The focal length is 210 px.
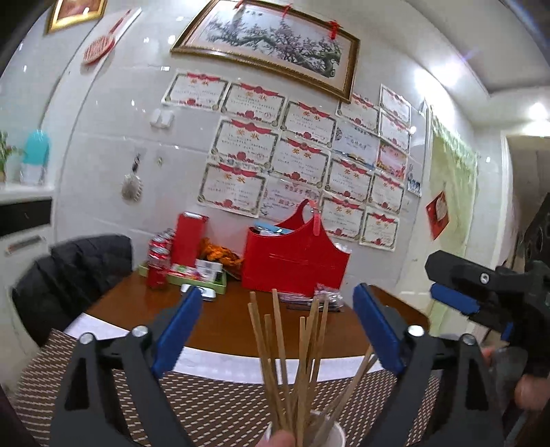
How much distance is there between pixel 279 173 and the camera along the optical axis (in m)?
0.915

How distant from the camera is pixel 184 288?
1.865ft

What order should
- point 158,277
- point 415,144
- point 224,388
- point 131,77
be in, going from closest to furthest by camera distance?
point 224,388 → point 158,277 → point 131,77 → point 415,144

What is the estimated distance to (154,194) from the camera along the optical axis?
0.798m

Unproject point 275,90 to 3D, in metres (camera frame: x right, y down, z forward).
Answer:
(-0.005, -0.661, 0.846)

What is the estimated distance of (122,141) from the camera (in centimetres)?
71.7

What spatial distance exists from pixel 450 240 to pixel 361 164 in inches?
52.82

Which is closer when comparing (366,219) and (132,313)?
(132,313)

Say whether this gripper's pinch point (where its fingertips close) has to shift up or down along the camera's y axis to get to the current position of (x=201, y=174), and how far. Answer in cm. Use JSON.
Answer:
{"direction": "up", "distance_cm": 26.7}

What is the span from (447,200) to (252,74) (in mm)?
1768

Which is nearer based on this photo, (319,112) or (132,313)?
(132,313)

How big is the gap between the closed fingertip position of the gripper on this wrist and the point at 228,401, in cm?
27.1

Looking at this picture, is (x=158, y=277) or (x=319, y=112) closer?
(x=158, y=277)

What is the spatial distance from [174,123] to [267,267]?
2.415 ft

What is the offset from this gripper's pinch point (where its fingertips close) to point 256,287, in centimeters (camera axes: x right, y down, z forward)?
(-7.4, 18.2, 63.6)

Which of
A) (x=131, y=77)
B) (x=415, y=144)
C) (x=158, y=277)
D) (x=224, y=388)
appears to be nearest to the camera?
(x=224, y=388)

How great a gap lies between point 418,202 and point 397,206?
218 millimetres

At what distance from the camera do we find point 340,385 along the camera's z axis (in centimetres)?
32.8

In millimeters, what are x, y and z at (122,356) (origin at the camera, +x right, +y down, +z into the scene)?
(-58, 48, 53)

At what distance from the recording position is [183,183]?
0.824 m

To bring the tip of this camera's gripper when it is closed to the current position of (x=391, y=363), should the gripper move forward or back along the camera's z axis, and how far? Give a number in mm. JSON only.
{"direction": "back", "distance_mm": 65}

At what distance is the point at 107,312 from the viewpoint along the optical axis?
1.082ft

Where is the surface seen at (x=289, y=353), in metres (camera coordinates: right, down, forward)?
(0.029, 0.281, 0.420)

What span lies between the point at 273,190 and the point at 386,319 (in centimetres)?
86.7

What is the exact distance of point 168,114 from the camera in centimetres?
75.3

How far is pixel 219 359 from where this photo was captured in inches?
13.50

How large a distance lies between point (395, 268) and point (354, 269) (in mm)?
345
